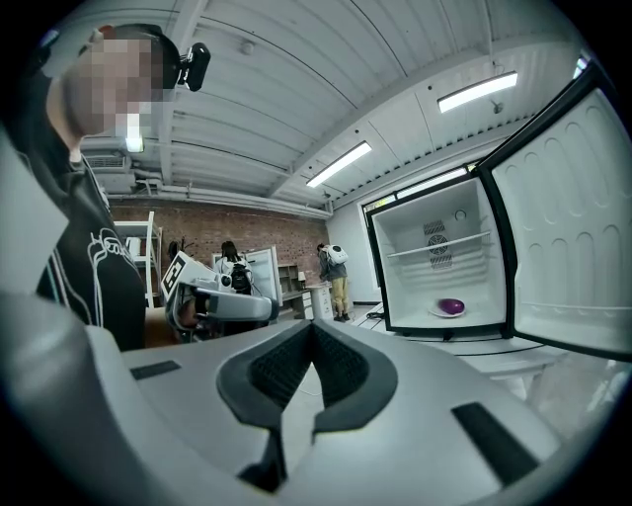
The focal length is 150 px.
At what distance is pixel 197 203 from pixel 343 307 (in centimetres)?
331.5

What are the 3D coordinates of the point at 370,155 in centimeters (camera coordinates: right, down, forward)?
(101.3, -171.1, 239.4)

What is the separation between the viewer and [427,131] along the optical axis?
69.07 inches

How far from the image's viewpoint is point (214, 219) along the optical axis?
7.812 feet

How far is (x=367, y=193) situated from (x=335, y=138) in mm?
1980

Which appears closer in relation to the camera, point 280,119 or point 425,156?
point 280,119

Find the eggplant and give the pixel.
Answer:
(452, 306)

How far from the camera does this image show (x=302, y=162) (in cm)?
219.5

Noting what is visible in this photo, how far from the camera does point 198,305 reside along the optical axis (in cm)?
15.0

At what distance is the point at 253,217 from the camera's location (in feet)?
9.585

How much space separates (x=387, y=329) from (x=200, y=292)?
1.903 feet

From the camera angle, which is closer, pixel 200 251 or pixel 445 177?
pixel 200 251

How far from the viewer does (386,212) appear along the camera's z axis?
1.649ft

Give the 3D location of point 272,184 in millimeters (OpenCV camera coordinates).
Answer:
(-896, -1326, 2869)

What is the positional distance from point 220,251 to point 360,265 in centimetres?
305.3

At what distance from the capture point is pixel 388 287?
494 mm

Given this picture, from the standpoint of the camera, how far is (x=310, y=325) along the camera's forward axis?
9.7 centimetres

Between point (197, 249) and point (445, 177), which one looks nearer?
point (197, 249)
